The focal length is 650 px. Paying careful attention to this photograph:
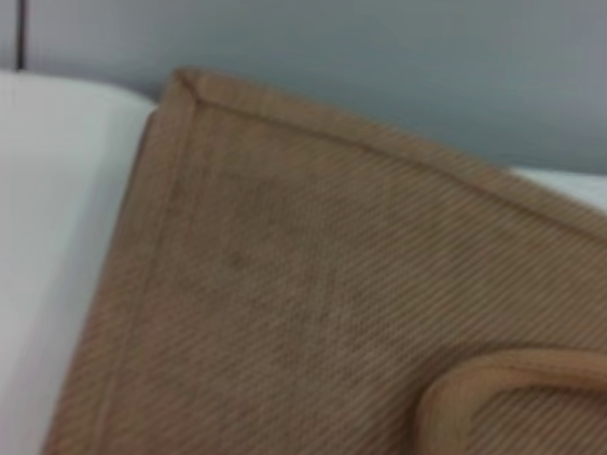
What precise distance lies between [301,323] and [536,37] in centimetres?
15.4

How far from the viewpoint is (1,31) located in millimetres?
247

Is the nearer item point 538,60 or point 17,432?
point 17,432

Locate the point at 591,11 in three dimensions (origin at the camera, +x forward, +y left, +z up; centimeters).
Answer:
(26.0, -11.1, 8.4)

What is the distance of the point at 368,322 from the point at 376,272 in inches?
0.83

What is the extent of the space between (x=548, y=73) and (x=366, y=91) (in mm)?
77

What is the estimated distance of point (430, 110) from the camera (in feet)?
0.969

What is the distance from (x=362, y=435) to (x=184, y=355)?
58 mm

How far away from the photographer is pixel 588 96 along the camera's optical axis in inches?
11.69

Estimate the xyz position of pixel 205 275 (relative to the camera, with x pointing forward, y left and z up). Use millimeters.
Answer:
(209, 31, -15)

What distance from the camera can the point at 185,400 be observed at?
0.602ft

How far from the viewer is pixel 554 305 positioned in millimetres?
249

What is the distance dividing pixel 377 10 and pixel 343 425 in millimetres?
153

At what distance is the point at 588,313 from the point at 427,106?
109 mm

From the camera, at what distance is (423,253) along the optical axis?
24.2 cm

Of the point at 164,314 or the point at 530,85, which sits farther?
the point at 530,85

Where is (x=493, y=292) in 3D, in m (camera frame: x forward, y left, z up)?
(0.243, -0.069, -0.024)

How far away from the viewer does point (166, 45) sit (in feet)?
0.845

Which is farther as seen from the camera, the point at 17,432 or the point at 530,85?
the point at 530,85

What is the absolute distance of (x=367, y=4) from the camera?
0.250 meters

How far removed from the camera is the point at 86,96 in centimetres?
26.2
